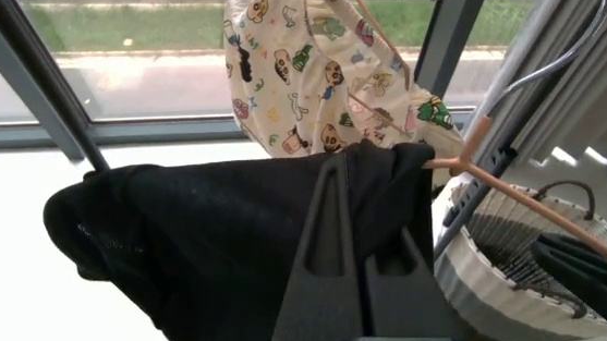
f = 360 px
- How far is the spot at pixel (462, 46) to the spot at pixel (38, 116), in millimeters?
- My estimate is 1550 millimeters.
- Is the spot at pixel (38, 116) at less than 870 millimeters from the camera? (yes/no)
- No
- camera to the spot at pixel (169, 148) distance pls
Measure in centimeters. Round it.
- The spot at pixel (169, 148) sits about 156 centimeters away.
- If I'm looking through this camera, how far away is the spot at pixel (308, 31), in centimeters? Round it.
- Approximately 46 centimeters.
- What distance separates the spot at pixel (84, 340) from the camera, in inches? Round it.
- I'd estimate 42 inches.
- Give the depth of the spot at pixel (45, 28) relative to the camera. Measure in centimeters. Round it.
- It's roughly 130 centimeters from the lens.
